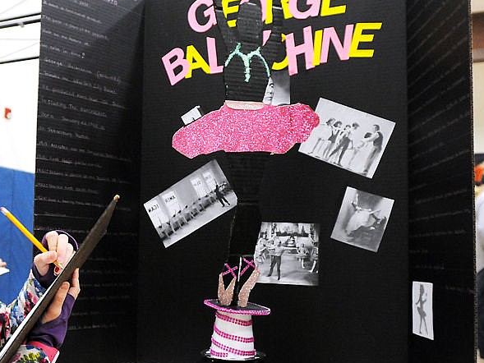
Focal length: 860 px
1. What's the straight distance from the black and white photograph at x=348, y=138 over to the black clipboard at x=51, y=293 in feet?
2.2 feet
